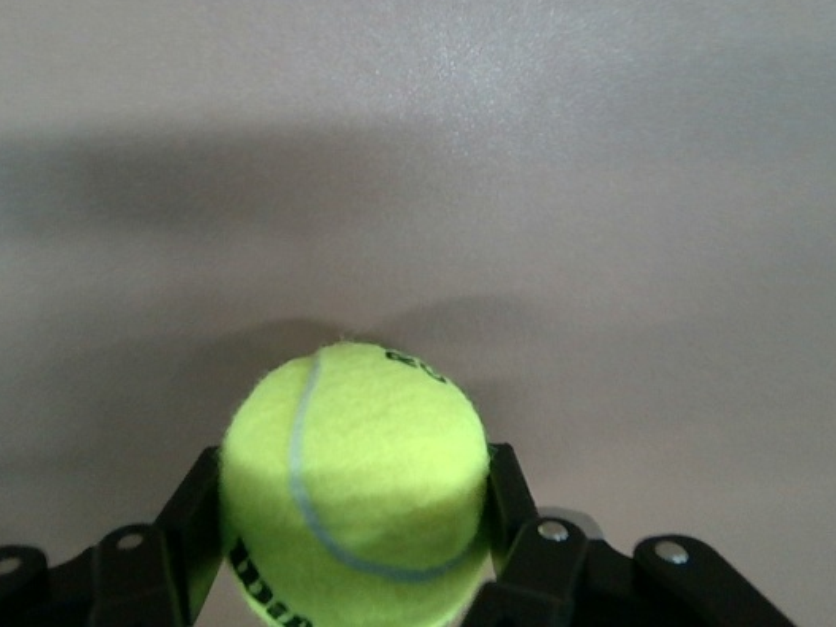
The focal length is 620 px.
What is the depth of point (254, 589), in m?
0.13
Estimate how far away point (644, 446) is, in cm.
20.1
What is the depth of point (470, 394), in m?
0.19
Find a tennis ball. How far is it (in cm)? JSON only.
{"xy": [356, 476], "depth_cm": 12.3}
